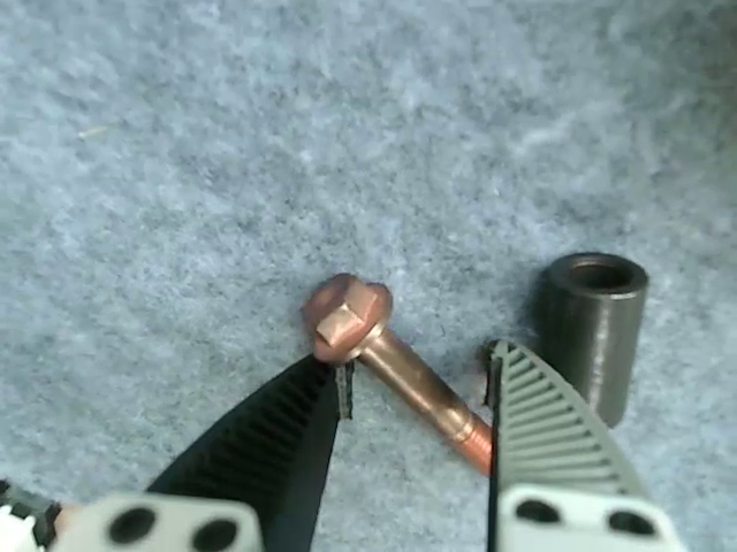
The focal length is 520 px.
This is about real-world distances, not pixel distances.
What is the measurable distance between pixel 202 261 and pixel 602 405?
0.293 ft

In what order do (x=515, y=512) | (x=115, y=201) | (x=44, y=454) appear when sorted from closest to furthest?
(x=515, y=512) → (x=115, y=201) → (x=44, y=454)

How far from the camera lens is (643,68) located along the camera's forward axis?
8.4cm

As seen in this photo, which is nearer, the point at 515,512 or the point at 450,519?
the point at 515,512

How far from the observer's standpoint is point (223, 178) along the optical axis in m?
0.101

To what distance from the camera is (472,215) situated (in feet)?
0.324

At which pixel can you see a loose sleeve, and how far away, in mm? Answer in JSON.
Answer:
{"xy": [593, 327], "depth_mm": 100}

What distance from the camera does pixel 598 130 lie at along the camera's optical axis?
89mm

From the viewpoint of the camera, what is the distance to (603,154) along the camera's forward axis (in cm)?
9.1

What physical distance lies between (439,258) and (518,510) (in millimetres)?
47

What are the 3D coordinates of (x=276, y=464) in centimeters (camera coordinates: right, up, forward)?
(-1.6, -3.3, 9.1)

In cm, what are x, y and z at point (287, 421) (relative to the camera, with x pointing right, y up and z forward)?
(-1.6, -2.8, 10.1)

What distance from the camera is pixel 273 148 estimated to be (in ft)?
0.317

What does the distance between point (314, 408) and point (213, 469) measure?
24 millimetres

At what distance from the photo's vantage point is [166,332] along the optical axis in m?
0.121

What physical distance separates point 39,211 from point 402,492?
0.360 feet

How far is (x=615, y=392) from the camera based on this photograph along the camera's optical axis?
0.107m

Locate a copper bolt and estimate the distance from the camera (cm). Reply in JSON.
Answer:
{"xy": [387, 358], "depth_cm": 11.1}

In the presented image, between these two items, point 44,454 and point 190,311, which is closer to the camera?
point 190,311
